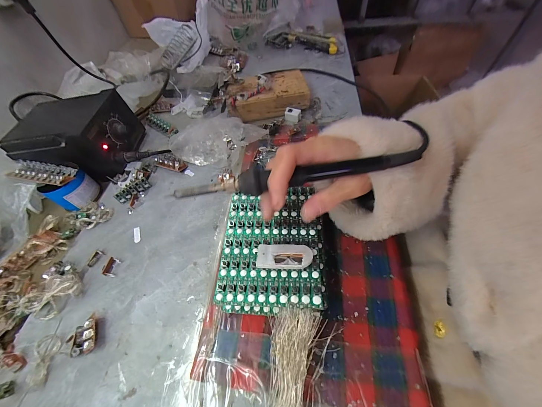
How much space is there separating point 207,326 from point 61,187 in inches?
10.25

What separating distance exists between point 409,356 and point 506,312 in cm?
9.2

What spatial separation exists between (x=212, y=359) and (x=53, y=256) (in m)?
0.25

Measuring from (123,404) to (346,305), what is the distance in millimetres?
222

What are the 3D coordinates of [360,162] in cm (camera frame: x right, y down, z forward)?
(7.3, -3.3, 18.8)

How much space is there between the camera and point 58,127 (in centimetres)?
30.9

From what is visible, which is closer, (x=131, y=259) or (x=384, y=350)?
(x=384, y=350)

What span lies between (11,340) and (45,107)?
1.033 feet

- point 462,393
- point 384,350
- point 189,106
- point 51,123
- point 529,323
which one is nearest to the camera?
point 529,323

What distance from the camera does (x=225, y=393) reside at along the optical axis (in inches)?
8.03

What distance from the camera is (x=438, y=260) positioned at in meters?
0.31

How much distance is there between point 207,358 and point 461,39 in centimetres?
220.7

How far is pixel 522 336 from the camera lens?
0.14 metres

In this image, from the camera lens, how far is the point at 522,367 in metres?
0.15

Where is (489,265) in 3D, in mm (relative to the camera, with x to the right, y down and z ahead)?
(159, 45, 168)

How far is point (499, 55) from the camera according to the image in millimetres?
1578

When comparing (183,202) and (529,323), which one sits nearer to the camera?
(529,323)

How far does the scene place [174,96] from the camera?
0.47 meters

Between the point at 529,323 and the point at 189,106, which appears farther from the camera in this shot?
the point at 189,106

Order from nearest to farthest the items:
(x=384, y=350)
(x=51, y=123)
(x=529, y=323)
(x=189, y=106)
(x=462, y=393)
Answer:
(x=529, y=323) → (x=384, y=350) → (x=462, y=393) → (x=51, y=123) → (x=189, y=106)

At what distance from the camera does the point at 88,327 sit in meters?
0.23

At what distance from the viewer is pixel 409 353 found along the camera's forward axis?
209 millimetres

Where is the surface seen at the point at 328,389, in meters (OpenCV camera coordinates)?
(0.049, 0.158, 0.197)
